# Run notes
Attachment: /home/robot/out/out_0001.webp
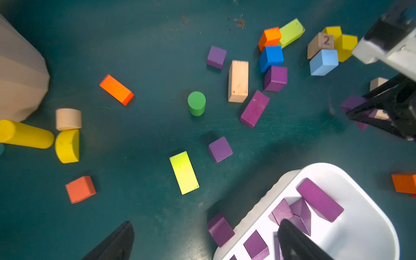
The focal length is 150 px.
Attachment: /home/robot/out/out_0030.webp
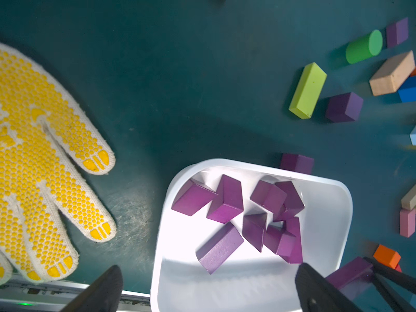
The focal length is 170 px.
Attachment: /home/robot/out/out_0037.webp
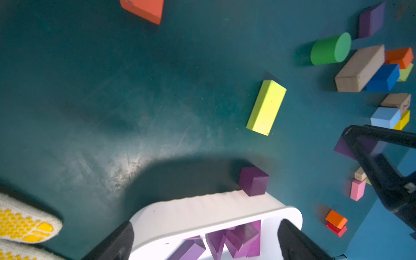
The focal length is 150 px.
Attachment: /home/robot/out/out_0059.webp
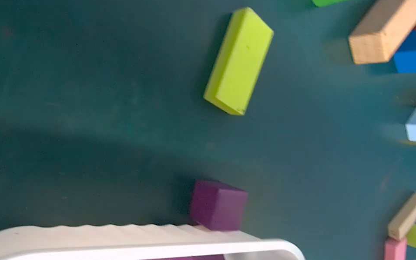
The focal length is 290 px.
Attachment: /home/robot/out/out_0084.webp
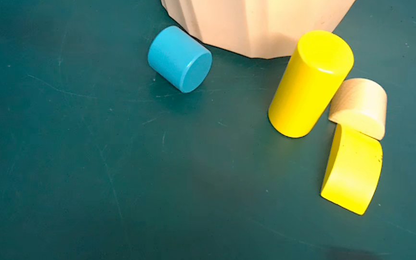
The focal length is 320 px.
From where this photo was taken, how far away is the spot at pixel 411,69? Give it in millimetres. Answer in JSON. {"value_mm": 244}
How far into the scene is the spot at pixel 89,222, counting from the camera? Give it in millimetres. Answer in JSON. {"value_mm": 162}
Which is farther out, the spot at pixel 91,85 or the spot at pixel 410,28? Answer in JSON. {"value": "spot at pixel 410,28"}
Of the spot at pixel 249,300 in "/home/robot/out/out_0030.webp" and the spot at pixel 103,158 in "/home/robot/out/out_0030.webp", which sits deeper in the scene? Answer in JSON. {"value": "spot at pixel 249,300 in \"/home/robot/out/out_0030.webp\""}
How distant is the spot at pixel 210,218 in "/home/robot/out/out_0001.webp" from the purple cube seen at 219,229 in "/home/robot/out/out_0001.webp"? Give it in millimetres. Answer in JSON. {"value_mm": 31}
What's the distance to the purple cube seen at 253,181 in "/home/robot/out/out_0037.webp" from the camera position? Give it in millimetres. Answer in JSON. {"value_mm": 197}
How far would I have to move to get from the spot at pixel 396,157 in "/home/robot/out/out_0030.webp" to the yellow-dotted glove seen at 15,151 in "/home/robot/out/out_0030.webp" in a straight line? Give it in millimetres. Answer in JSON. {"value_mm": 584}
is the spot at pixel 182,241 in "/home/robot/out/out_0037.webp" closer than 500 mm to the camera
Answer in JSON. {"value": true}
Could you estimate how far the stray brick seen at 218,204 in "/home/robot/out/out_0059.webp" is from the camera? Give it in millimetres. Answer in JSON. {"value_mm": 205}
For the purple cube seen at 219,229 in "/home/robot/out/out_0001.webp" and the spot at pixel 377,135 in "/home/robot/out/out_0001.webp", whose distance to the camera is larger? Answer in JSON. {"value": "spot at pixel 377,135 in \"/home/robot/out/out_0001.webp\""}
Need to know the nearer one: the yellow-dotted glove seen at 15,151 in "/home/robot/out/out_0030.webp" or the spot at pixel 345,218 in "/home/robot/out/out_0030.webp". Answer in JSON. {"value": "yellow-dotted glove seen at 15,151 in \"/home/robot/out/out_0030.webp\""}
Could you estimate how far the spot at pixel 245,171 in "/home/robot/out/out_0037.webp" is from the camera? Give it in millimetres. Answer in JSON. {"value_mm": 211}
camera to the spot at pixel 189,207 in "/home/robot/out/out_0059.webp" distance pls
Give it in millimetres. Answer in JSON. {"value_mm": 224}
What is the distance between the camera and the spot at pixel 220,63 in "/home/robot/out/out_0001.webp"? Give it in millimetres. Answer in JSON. {"value_mm": 266}
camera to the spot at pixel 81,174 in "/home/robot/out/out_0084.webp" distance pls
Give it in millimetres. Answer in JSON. {"value_mm": 172}
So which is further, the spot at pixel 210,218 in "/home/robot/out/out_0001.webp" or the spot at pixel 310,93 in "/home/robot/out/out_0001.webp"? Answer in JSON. {"value": "spot at pixel 310,93 in \"/home/robot/out/out_0001.webp\""}
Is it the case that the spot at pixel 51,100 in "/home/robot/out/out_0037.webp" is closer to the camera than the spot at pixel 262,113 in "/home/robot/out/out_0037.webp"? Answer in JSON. {"value": true}
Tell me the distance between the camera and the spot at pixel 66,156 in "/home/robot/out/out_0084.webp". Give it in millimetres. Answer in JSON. {"value_mm": 177}
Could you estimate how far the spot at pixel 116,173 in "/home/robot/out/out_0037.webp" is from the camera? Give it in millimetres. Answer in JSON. {"value_mm": 155}
